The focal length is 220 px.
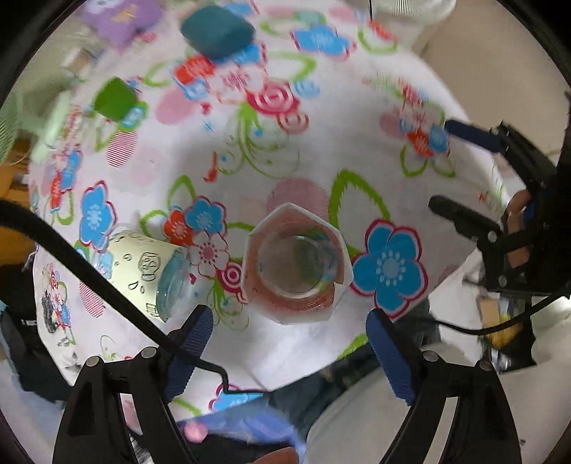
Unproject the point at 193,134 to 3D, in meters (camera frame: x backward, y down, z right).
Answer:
(-0.190, -0.118, -0.097)

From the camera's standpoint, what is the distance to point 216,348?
0.657 ft

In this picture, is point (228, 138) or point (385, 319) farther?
point (228, 138)

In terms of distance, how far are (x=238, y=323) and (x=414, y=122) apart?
11.24 inches

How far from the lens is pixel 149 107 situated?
0.19 meters

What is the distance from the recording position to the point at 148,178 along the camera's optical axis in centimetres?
19.3

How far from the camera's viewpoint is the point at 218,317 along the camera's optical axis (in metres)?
0.20

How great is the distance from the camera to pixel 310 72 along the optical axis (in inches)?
7.28

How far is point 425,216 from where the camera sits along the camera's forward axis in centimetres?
19.1

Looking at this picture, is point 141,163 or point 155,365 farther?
point 141,163

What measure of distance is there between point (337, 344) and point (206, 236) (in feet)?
0.53

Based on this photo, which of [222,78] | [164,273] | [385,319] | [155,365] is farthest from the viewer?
[222,78]

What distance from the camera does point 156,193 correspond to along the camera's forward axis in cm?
19.4

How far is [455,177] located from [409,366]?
0.23 metres

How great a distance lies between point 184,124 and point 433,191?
0.28 meters

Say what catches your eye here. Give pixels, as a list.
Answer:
- frosted white hexagonal cup (296, 265)
- pale yellow printed glass (146, 270)

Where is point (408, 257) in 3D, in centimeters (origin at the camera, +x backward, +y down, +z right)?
(-19.3, 0.8, 11.9)

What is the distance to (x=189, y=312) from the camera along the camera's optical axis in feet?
0.65
